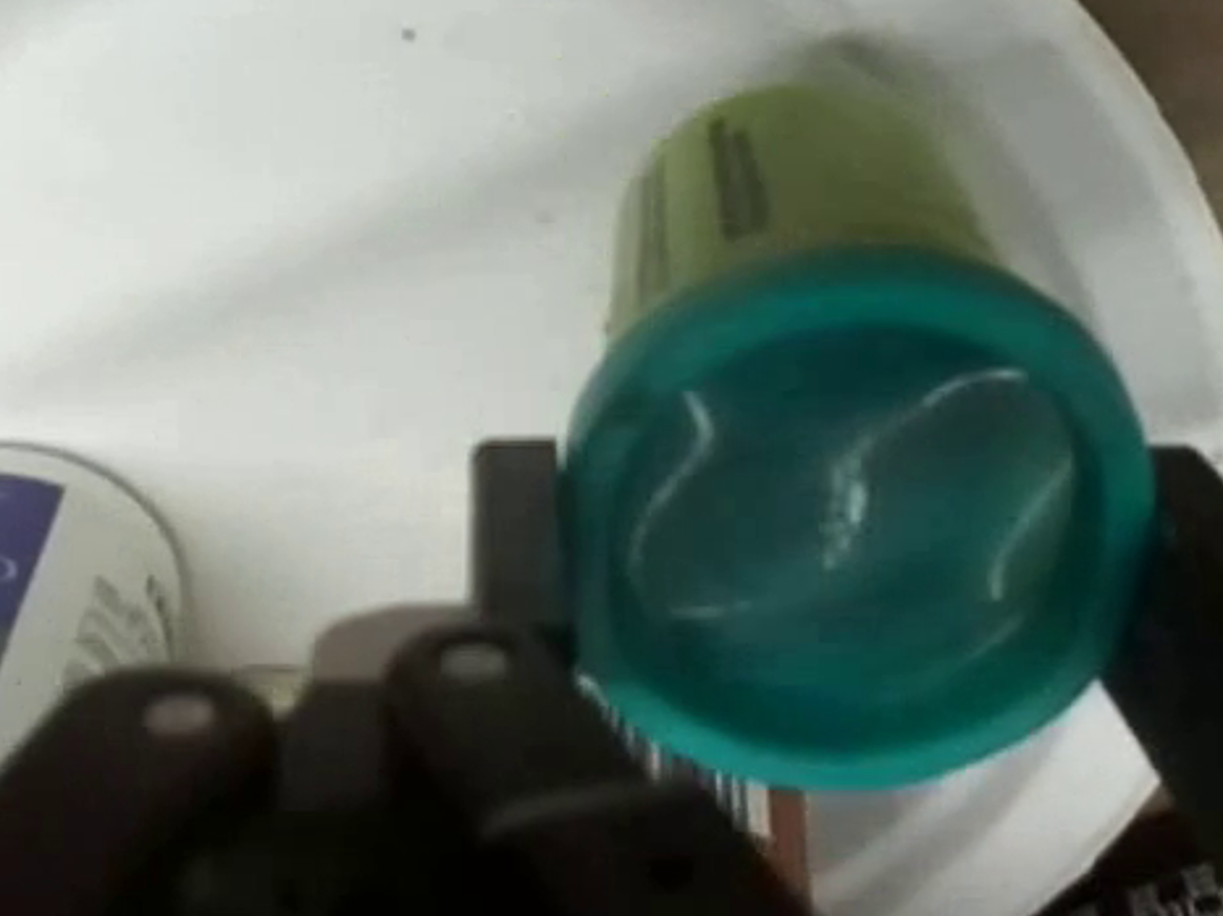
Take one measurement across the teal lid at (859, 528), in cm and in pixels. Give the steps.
Actual size ≈ 4.7 cm
Opposite edges: (859, 250), (859, 788)
Apparent size = 788 - 250 = 538 px
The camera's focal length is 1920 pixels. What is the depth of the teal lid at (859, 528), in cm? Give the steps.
Depth = focal length · actual size / apparent size = 1920 · 4.7 / 538 = 16.8 cm
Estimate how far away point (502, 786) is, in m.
0.11
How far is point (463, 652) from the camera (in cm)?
12.5
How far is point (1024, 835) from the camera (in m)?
0.27
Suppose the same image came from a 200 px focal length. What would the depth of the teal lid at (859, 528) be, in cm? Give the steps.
Depth = focal length · actual size / apparent size = 200 · 4.7 / 538 = 1.7 cm
